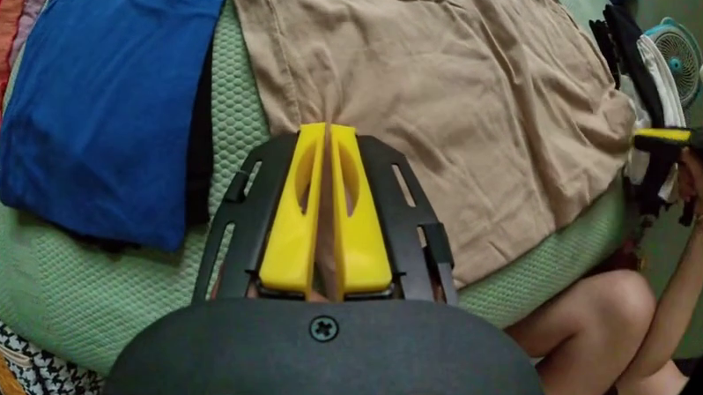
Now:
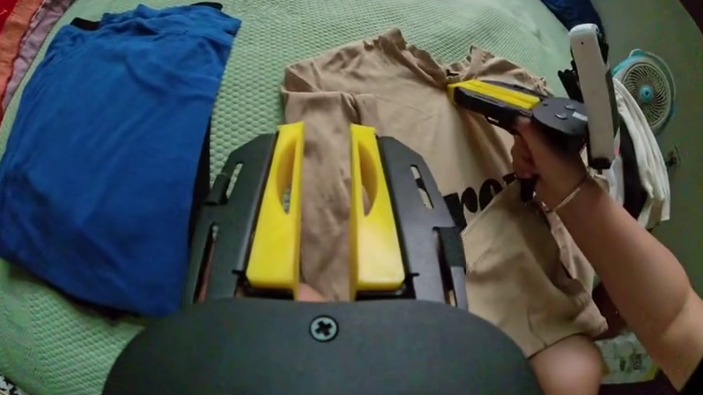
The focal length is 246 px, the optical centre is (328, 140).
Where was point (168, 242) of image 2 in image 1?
[166, 164]
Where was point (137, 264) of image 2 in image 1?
[135, 189]
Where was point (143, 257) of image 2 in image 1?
[140, 181]
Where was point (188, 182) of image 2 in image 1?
[187, 100]
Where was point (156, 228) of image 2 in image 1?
[154, 150]
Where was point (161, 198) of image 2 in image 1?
[160, 118]
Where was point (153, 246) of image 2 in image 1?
[151, 169]
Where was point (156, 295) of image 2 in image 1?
[153, 222]
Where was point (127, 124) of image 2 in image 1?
[127, 49]
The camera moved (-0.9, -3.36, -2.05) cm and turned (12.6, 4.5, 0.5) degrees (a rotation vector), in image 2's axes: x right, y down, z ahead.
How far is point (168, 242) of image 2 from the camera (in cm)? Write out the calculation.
Same point in image 1: (166, 164)
Lens distortion: too large to triangulate
Depth by eye ≈ 19.4 cm
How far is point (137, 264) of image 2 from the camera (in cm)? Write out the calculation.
Same point in image 1: (135, 189)
Lens distortion: too large to triangulate
Depth by eye ≈ 17.6 cm
